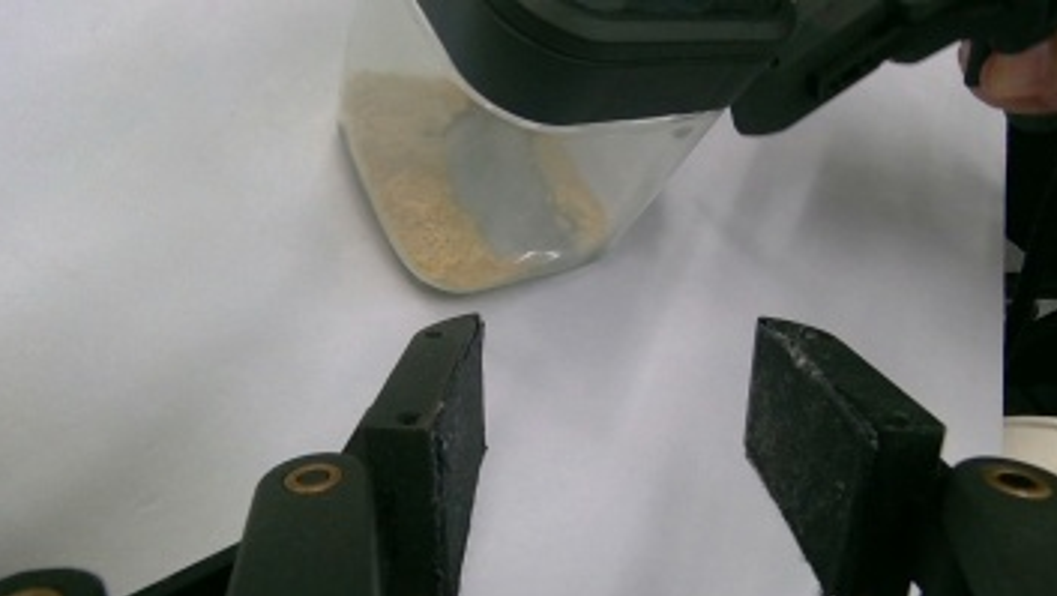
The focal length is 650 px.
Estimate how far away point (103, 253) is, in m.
0.147
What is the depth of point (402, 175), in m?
0.182
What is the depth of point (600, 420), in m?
0.179
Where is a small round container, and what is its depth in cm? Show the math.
Location: (507, 196)
Endpoints: (342, 114), (632, 219)
Apparent size = √((632 - 342)² + (219 - 114)²) = 308 px
Actual size ≈ 8.8 cm
Distance = focal length × actual size / apparent size = 650 × 8.8 / 308 = 18.6 cm
